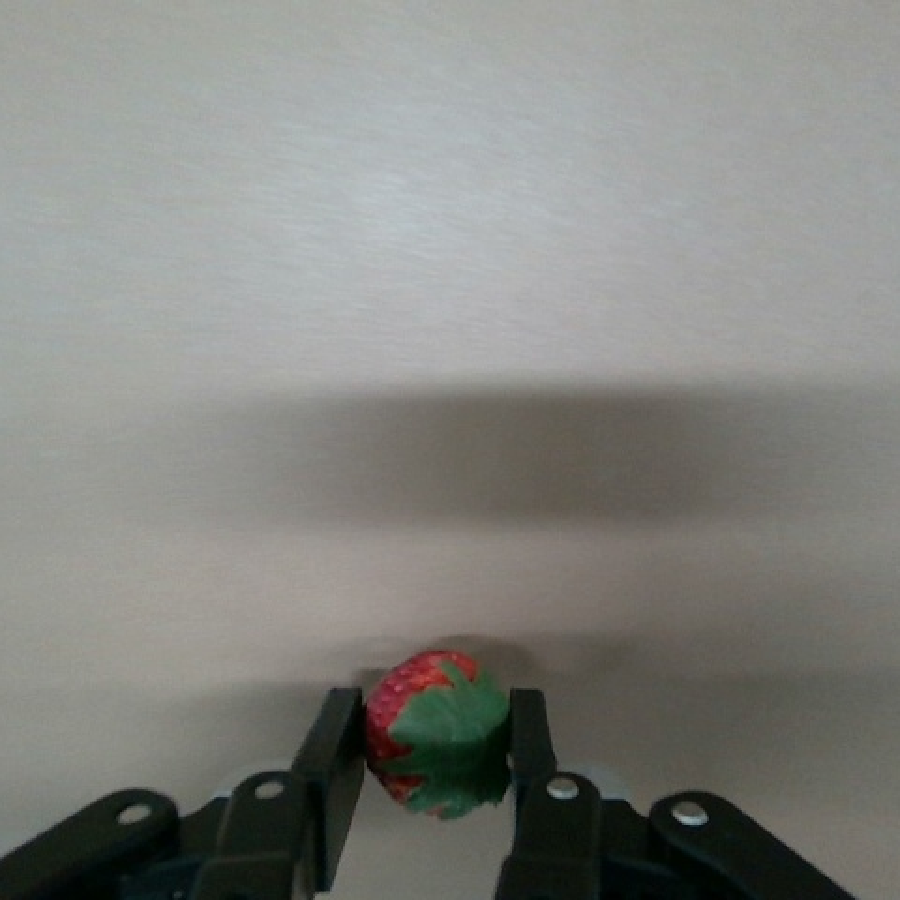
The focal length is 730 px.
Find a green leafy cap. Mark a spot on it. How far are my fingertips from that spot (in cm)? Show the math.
Where the fingertips would meet: at (432, 733), depth ≈ 16.4 cm
Green leafy cap: at (435, 728), depth ≈ 14.0 cm
Forward = object depth - fingertip depth = 14.0 - 16.4 = -2.4 cm
Right of the fingertips ≈ 0.2 cm
Down from the fingertips ≈ -1.0 cm
Straight-line distance = sqrt(forward^2 + right^2 + down^2) = sqrt((-2.4)^2 + 0.2^2 + (-1.0)^2) = 2.6 cm
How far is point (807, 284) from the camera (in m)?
0.148
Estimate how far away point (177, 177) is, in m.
0.151
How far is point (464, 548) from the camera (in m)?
0.161
